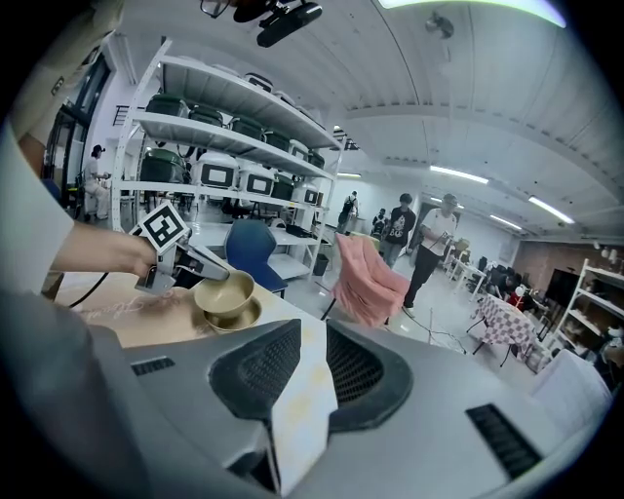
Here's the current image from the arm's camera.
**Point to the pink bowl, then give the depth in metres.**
The camera can't see the pink bowl from here.

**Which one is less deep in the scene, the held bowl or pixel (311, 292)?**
The held bowl is closer to the camera.

